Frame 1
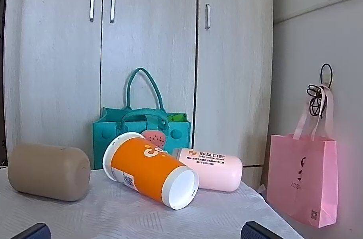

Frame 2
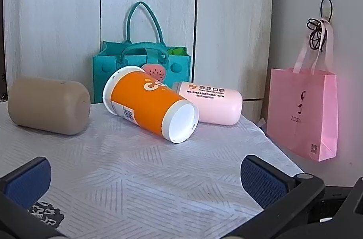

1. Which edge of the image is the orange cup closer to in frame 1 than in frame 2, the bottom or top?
Bottom.
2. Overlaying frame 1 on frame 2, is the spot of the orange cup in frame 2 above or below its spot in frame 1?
Above.
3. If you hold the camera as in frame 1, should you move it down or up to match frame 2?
Down.
